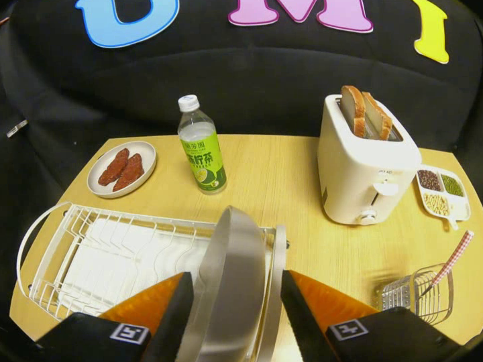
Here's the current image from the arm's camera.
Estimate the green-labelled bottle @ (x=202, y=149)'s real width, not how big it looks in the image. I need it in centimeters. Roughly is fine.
6 centimeters
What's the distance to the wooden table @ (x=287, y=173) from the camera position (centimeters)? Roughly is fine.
45 centimeters
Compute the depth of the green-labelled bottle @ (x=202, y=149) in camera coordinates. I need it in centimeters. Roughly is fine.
34 centimeters
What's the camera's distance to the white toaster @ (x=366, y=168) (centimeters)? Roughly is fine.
24 centimeters
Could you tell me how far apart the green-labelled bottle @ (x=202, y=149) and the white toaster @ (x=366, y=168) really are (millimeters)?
241 millimeters
